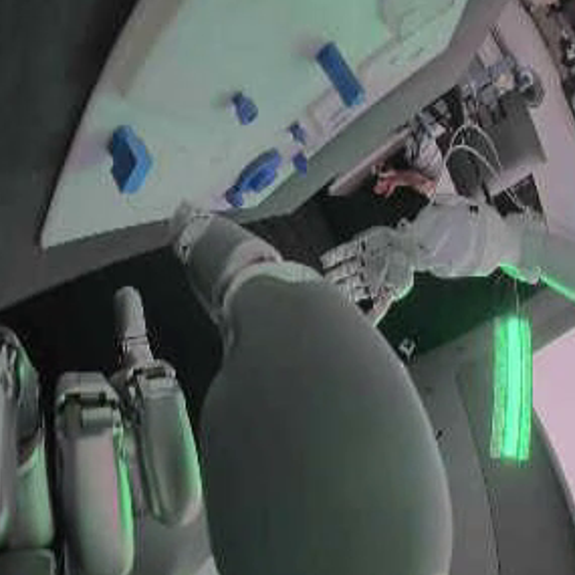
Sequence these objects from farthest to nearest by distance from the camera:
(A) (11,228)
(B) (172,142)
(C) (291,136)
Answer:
1. (C) (291,136)
2. (B) (172,142)
3. (A) (11,228)

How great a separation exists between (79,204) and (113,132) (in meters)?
0.053

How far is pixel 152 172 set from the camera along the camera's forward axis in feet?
0.583

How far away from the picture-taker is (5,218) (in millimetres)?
98

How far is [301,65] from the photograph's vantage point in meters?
0.176

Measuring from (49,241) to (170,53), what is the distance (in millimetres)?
134

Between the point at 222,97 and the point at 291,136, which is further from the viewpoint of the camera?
the point at 291,136

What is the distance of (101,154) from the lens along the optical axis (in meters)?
0.125

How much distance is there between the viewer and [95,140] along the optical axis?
114 millimetres

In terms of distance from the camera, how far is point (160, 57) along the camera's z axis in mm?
94

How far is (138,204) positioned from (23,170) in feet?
0.364

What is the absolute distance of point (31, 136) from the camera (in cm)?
8.3

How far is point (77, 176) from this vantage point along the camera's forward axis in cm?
12.2

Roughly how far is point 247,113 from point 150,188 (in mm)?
96

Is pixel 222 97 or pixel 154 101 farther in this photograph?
pixel 222 97

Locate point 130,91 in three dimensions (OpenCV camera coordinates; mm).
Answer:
(-61, -72, 95)

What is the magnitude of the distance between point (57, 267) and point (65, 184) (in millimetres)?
101

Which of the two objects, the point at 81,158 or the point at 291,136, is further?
the point at 291,136

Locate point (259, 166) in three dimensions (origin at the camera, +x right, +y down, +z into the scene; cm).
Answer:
(-2.8, -11.0, 30.3)

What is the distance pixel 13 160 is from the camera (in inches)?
3.21

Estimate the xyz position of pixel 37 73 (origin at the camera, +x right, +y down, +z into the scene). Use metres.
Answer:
(-0.090, -0.077, 0.067)

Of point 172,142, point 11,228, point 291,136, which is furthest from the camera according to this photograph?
point 291,136

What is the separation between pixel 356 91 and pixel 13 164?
203 millimetres
